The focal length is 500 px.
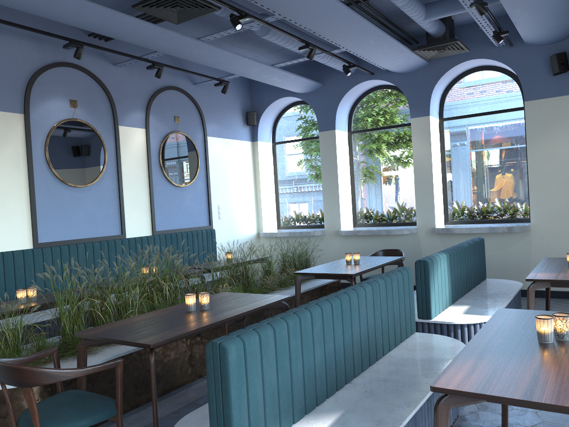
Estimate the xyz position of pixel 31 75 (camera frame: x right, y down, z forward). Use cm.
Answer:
(-292, -159, 578)

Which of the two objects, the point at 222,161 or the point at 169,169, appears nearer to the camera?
the point at 169,169

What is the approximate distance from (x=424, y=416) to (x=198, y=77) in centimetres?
679

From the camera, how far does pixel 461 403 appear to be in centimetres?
192

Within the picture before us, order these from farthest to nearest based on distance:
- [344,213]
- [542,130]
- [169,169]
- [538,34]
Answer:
[344,213] → [169,169] → [542,130] → [538,34]

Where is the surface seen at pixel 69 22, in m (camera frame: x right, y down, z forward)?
(-2.11, -1.87, 4.92)

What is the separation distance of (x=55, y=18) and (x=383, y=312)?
4.08 meters

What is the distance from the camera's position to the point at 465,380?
194 centimetres

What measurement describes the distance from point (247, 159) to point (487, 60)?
14.1 feet

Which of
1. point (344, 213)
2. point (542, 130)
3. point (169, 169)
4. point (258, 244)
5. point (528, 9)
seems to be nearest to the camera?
point (528, 9)

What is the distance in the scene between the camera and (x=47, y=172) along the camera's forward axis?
5887 millimetres

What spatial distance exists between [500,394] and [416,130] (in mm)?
6312

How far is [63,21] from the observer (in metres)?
4.89

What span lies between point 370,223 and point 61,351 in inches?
237

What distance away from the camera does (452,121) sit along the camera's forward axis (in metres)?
7.85

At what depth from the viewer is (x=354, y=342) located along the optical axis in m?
2.89

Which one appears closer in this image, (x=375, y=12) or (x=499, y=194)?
(x=375, y=12)

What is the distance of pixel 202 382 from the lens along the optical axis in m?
4.27

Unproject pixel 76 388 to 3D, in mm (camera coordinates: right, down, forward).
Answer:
(-1399, 1179, 3360)

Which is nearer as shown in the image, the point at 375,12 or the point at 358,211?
the point at 375,12

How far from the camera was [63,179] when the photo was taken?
6.05 m

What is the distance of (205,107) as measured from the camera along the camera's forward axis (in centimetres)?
828

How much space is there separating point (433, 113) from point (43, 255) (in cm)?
580
